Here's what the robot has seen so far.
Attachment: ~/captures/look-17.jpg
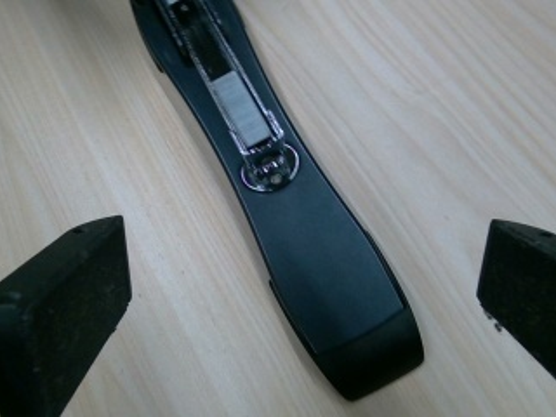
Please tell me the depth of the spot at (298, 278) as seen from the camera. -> About 16.3 cm.
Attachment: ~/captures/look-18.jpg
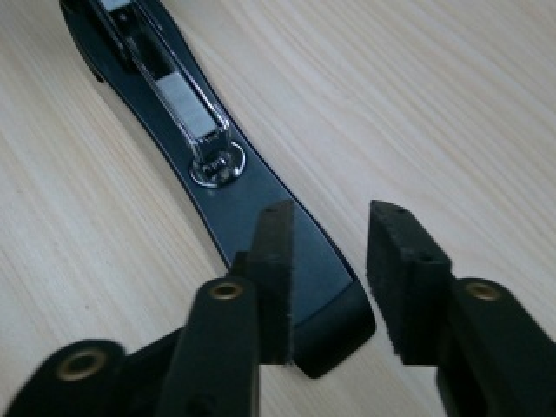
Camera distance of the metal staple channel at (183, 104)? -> About 16.3 cm.
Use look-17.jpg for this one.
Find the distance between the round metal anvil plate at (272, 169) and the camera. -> About 17.3 cm.
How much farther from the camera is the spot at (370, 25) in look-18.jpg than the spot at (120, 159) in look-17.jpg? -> 3.3 cm.
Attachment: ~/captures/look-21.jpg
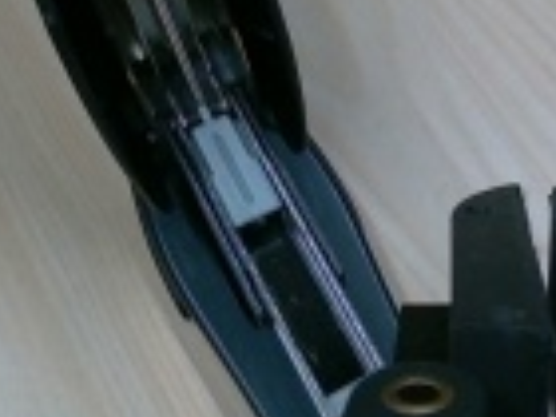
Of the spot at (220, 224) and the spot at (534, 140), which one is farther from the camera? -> The spot at (534, 140).
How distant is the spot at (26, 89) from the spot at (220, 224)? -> About 10.4 cm.
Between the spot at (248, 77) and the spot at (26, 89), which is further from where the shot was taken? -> The spot at (26, 89).
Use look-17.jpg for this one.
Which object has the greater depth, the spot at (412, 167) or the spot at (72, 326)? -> The spot at (412, 167).
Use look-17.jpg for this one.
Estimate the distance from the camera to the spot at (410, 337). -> About 15.5 cm.
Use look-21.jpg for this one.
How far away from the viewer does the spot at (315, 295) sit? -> About 20.5 cm.
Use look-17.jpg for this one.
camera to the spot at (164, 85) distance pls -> About 20.9 cm.
